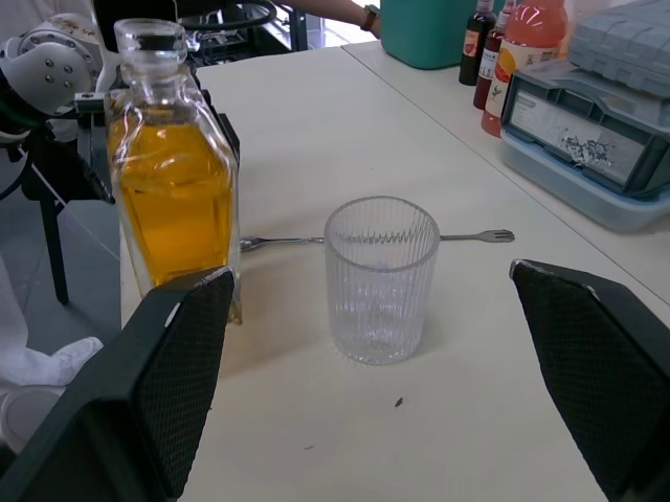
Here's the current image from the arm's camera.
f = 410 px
Based on this photo, what's the distance between the surface at (632, 267) and the long spoon at pixel (313, 240)? Roughly is fine.
approximately 27 centimeters
Tell me if the long spoon at pixel (313, 240) is nearer to the camera than 50 centimeters. (Y/N)
Y
Which of these two is further from the camera: the surface at (608, 258), the surface at (300, 443)?
the surface at (608, 258)
depth from camera for the surface at (345, 391)
Roughly is fine.
approximately 27 centimeters
What is the distance between the camera and the surface at (149, 266)? Roughly is fine.
approximately 21 centimeters
I want the one farther from the camera, the surface at (290, 453) or the surface at (632, 267).
the surface at (632, 267)
How far away from the viewer does the surface at (505, 155) sit? Roughly is fine.
approximately 45 centimeters
Let me check the distance from the surface at (505, 155) to the surface at (345, 391). Roughly is fine.
approximately 32 centimeters
